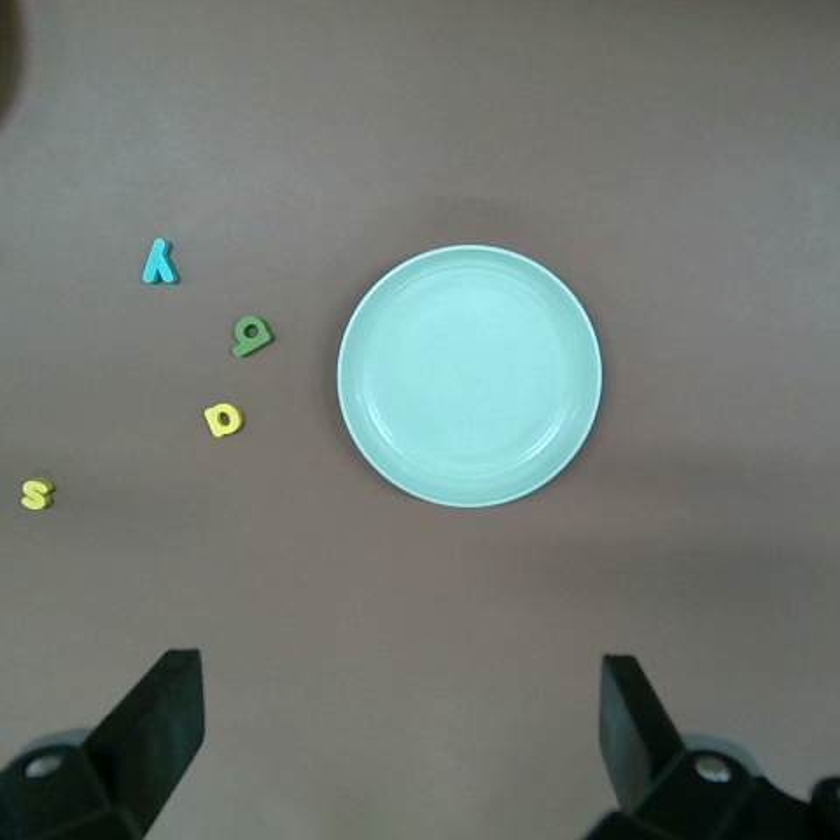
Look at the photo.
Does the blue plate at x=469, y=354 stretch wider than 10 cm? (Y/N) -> Y
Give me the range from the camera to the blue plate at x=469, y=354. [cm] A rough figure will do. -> about 53 cm
